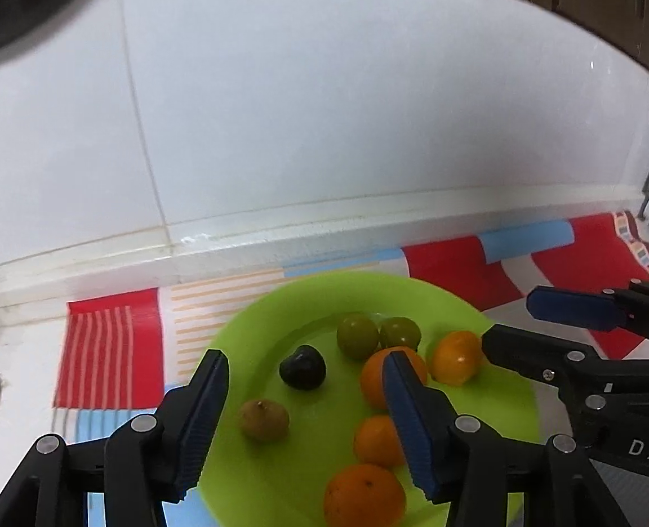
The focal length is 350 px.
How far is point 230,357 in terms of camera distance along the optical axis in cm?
20.9

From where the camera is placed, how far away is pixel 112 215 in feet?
0.724

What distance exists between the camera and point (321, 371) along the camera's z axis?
0.666 feet

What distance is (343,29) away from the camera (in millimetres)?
184

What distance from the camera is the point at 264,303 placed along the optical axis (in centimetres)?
23.9

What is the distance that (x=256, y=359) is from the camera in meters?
0.214

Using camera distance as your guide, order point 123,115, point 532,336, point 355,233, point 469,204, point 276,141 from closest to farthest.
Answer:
1. point 532,336
2. point 123,115
3. point 276,141
4. point 355,233
5. point 469,204

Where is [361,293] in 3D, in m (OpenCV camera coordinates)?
(0.028, 0.022, 0.256)

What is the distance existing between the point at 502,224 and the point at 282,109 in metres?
0.245

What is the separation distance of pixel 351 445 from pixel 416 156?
0.217 m

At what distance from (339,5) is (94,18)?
0.150m

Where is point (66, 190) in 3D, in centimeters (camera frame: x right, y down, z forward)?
(-18.4, -5.4, 19.4)

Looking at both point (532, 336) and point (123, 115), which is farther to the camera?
point (123, 115)

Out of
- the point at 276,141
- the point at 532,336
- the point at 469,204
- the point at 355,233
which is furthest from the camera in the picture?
the point at 469,204

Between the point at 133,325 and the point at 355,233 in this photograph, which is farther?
the point at 355,233

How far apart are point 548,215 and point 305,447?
1.154ft

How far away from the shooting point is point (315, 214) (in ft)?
0.896

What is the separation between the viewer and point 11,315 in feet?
0.725

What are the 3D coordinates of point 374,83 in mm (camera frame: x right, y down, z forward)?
(36, -124, 214)

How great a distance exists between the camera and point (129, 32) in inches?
5.71

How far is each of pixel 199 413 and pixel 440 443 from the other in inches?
2.52

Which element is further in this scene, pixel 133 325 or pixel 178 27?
pixel 133 325

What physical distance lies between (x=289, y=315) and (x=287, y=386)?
0.171 ft
